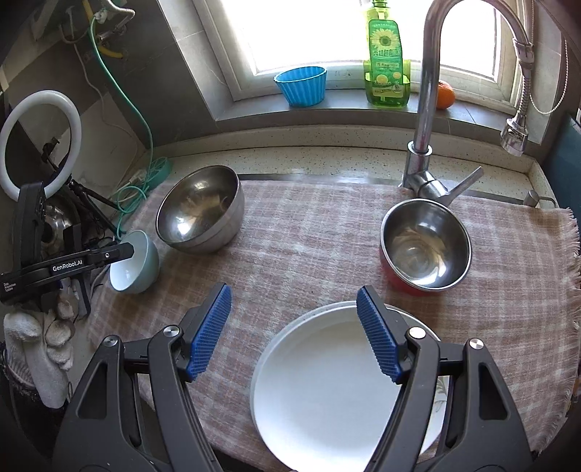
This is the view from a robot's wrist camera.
Question: Camera distance of the tap @ 429,90? No need to be exact. Spell it out.
Answer: eighteen centimetres

Question: Camera distance of the surface at 155,122? No need to be exact. Spell it out.
Answer: fifty-two centimetres

Question: Camera distance of the surface at 450,198? No need to be exact. Spell it out.
Answer: twenty-four centimetres

Question: Camera distance of the surface at 411,215? No need to be exact. Spell it out.
Answer: twenty-four centimetres

